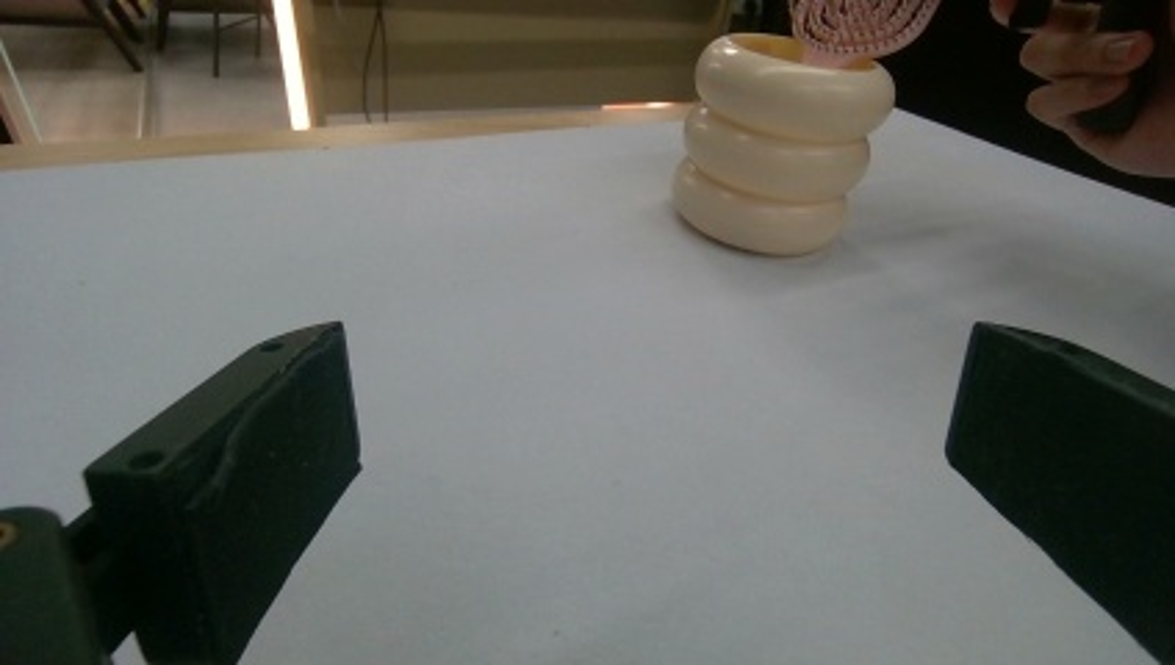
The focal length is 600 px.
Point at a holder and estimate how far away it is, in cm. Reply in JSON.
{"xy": [785, 137], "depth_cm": 29.8}
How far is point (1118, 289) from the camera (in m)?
0.36
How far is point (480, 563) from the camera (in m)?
0.17
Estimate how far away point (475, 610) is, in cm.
15.7
